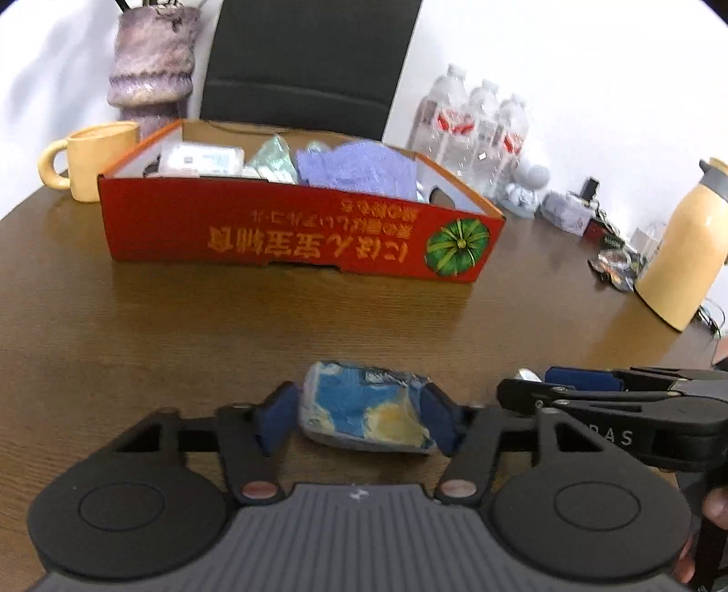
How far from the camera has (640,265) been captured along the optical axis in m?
0.50

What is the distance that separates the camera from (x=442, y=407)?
0.369 feet

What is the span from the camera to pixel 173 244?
0.22m

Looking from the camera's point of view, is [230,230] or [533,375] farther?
[230,230]

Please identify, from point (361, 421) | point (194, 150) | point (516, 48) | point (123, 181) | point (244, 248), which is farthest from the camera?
point (516, 48)

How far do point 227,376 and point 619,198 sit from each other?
0.97 metres

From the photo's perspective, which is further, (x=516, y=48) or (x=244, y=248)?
(x=516, y=48)

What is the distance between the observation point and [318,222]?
0.23 m

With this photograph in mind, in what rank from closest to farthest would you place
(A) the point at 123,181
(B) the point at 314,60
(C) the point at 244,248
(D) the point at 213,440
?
(D) the point at 213,440
(A) the point at 123,181
(C) the point at 244,248
(B) the point at 314,60

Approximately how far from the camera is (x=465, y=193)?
326mm

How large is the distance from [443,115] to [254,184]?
1.308 ft

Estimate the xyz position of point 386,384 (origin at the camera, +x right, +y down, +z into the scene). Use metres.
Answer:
(0.013, 0.040, 0.173)

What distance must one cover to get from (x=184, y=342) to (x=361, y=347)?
106 mm

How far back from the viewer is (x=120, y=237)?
0.20 metres

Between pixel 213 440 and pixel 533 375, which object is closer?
pixel 213 440

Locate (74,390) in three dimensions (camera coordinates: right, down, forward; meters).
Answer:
(-0.150, 0.043, 0.127)

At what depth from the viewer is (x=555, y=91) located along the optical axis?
0.50 meters

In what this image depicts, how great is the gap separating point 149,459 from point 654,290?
659 mm

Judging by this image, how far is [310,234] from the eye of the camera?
239 mm

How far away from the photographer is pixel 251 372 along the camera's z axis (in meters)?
0.17

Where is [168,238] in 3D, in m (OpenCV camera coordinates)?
(-0.139, -0.049, 0.213)

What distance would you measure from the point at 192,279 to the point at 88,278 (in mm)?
87

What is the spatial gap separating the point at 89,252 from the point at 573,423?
32.3 centimetres
